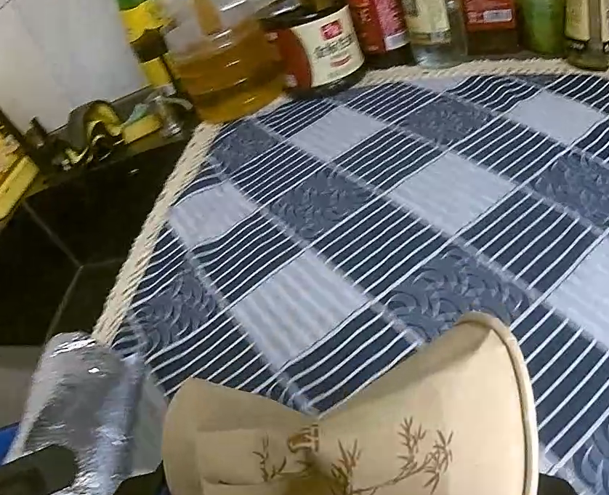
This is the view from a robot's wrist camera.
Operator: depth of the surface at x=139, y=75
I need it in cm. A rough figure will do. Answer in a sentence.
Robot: The surface at x=139, y=75 sits 65 cm from the camera.
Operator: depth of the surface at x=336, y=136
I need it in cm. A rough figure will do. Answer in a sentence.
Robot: The surface at x=336, y=136 sits 43 cm from the camera.
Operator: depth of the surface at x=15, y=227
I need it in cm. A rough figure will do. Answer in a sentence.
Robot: The surface at x=15, y=227 sits 66 cm from the camera.
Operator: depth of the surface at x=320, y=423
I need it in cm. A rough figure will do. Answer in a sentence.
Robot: The surface at x=320, y=423 sits 8 cm from the camera.
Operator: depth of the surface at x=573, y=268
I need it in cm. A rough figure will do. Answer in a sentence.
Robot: The surface at x=573, y=268 sits 25 cm from the camera.
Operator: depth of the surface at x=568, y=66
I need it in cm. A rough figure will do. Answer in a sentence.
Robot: The surface at x=568, y=66 sits 41 cm from the camera.
